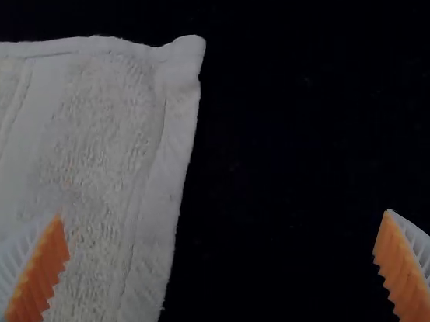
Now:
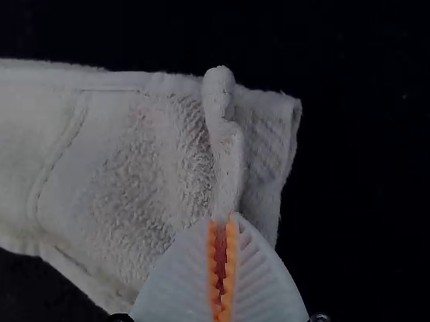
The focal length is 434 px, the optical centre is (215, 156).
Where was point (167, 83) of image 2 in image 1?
moved
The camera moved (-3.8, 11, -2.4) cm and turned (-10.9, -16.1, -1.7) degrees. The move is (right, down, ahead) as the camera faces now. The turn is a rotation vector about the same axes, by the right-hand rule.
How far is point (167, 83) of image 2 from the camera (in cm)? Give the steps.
In image 1: it moved, so can't triangulate
Depth by eye ≈ 16.3 cm
